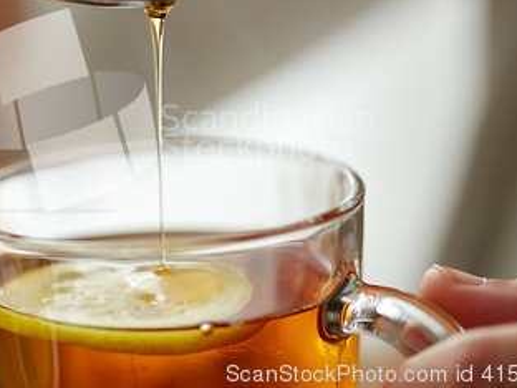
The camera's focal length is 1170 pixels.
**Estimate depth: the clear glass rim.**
Close to 0.233 m.

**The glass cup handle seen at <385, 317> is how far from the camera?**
Somewhere near 0.256 m.

